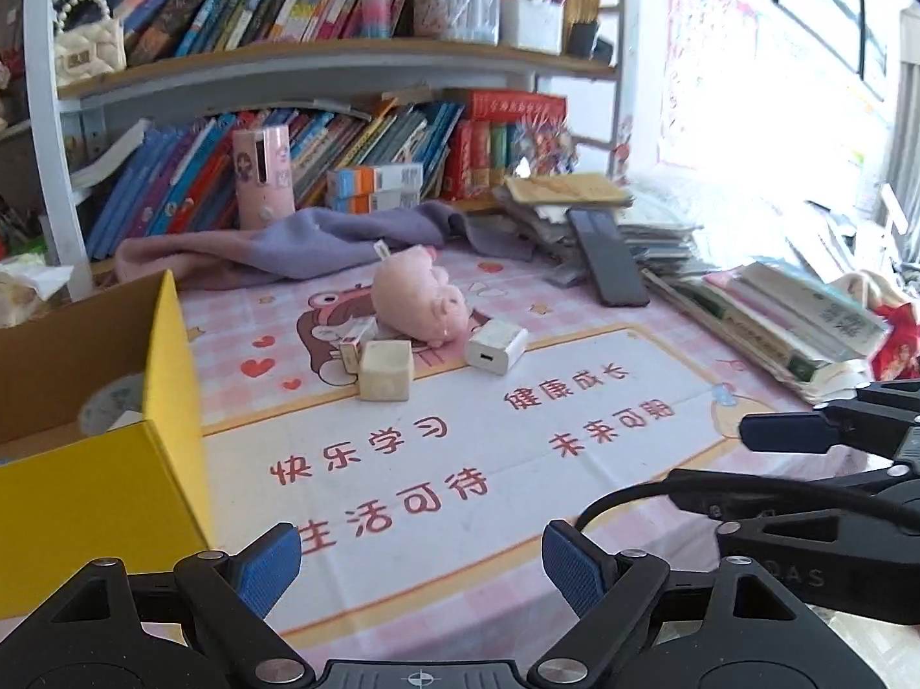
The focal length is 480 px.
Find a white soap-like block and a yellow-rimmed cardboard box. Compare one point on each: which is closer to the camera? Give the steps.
White soap-like block: pixel (495, 348), depth ~ 41.9 cm
Yellow-rimmed cardboard box: pixel (118, 473), depth ~ 19.3 cm
Depths: 19.3 < 41.9
Closer: yellow-rimmed cardboard box
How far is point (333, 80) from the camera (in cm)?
70.8
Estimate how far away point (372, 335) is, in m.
0.442
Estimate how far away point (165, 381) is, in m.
0.249
